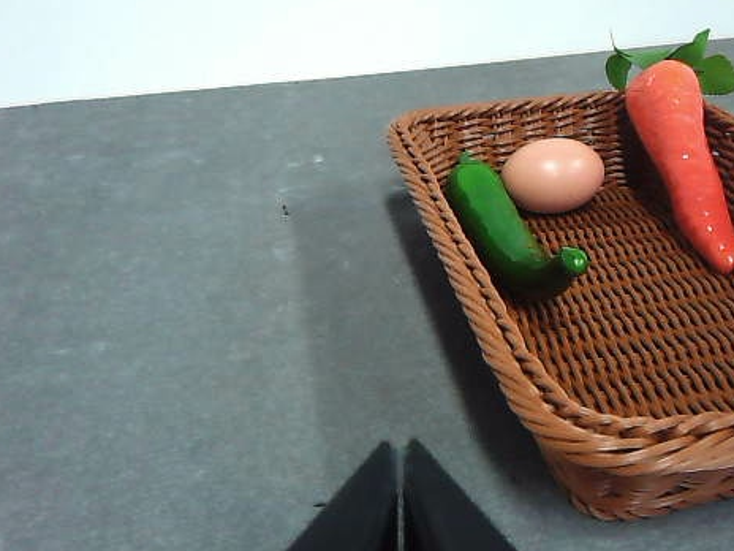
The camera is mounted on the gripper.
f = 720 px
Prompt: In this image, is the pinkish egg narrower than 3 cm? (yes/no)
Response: No

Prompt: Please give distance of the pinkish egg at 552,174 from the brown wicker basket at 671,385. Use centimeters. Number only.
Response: 15.0

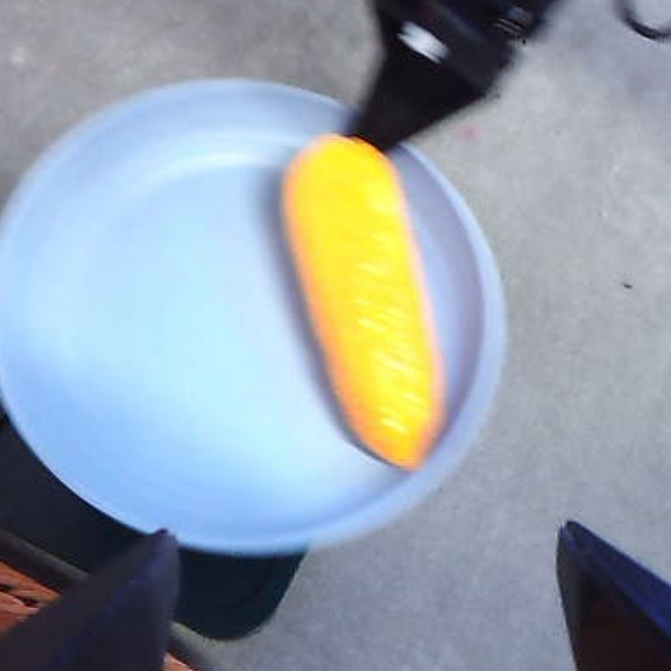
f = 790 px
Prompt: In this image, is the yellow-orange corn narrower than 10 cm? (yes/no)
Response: Yes

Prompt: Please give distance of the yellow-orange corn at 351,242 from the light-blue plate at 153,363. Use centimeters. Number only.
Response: 9.4

